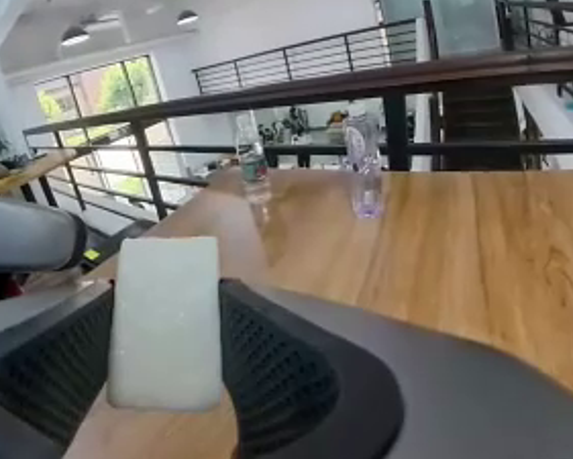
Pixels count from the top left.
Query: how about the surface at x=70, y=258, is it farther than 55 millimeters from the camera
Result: Yep.
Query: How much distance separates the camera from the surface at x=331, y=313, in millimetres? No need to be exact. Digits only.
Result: 99
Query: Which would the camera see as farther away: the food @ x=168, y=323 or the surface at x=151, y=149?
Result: surface at x=151, y=149
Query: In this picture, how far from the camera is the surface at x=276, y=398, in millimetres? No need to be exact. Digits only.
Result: 92
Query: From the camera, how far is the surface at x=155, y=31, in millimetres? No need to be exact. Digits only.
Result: 4897
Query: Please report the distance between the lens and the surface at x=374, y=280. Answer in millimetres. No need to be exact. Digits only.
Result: 522
